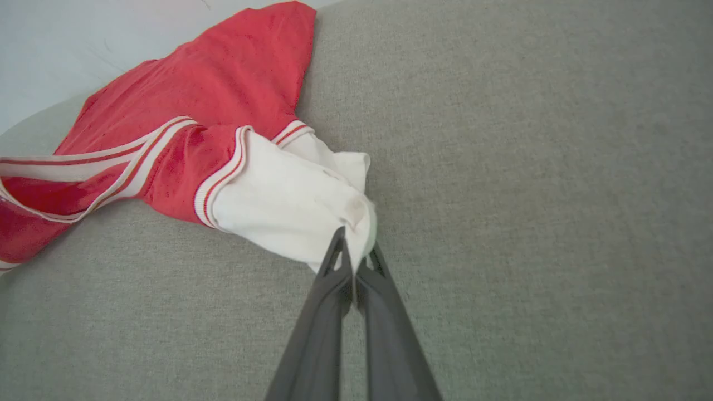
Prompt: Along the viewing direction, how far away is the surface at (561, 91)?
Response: roughly 0.177 m

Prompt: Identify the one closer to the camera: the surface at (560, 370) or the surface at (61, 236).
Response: the surface at (560, 370)

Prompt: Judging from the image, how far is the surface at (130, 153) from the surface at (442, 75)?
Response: roughly 0.248 m

